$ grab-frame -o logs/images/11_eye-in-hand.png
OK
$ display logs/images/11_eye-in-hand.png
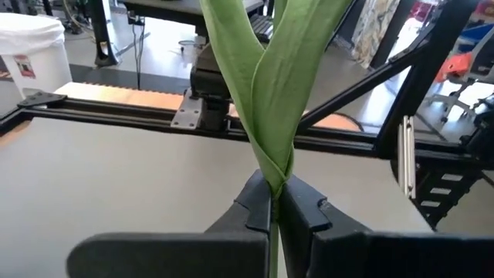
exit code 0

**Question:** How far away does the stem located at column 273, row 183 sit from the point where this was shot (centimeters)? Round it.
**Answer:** 9 cm.

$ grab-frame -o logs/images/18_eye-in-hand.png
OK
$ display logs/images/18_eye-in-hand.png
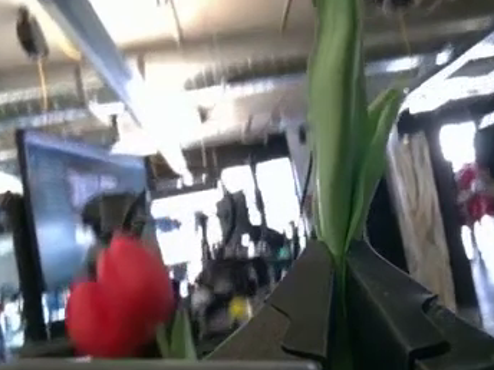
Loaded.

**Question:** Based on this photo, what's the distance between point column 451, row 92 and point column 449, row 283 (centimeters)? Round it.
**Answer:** 215 cm.

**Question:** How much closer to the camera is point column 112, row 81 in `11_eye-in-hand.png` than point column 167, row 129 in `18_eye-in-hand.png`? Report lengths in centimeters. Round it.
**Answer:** 266 cm.

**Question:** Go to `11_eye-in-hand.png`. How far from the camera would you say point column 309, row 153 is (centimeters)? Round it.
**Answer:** 50 cm.

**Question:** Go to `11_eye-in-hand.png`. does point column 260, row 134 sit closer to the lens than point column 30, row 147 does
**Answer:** Yep.

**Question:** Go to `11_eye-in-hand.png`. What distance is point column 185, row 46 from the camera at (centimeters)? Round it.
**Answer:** 369 cm.

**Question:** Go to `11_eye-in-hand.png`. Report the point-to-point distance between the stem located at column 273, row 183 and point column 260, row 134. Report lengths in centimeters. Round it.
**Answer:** 2 cm.

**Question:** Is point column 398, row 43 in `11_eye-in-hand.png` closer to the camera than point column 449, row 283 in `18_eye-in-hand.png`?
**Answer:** Yep.

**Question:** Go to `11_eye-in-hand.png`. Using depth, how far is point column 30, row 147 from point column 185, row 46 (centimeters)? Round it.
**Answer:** 362 cm.

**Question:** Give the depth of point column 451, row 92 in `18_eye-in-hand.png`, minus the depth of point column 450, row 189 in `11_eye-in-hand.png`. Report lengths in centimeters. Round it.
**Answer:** 428 cm.

